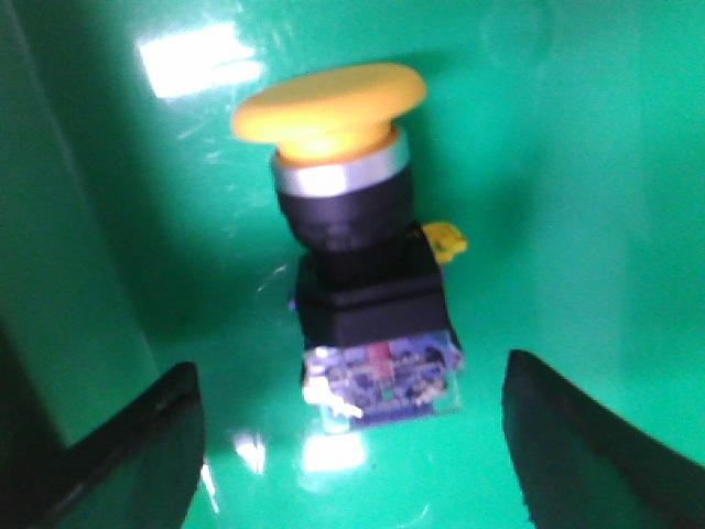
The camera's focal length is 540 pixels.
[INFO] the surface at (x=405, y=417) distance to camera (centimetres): 13.0
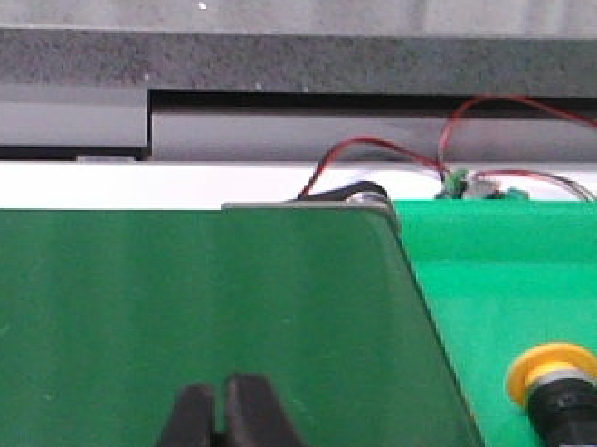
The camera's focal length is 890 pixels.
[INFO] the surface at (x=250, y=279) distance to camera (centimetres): 35.1
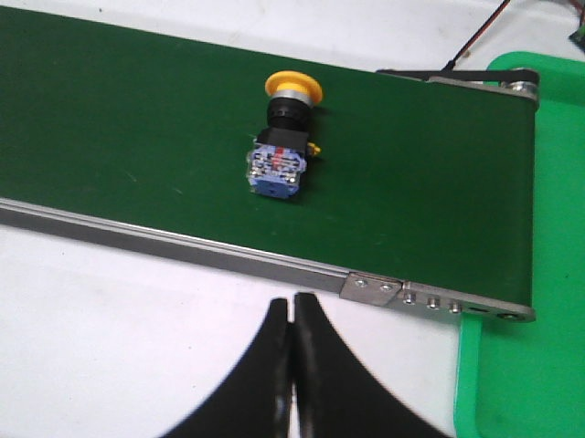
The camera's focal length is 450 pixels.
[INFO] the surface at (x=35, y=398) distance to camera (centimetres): 31.3
